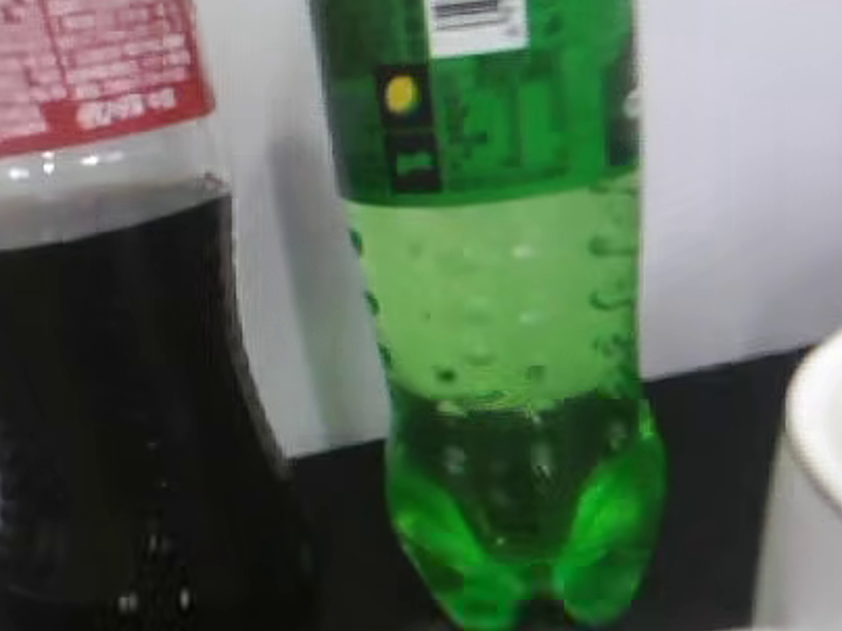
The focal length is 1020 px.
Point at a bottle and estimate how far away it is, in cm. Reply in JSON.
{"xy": [479, 80], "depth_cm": 17.1}
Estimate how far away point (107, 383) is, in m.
0.184
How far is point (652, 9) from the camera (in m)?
0.289
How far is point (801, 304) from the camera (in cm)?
33.8
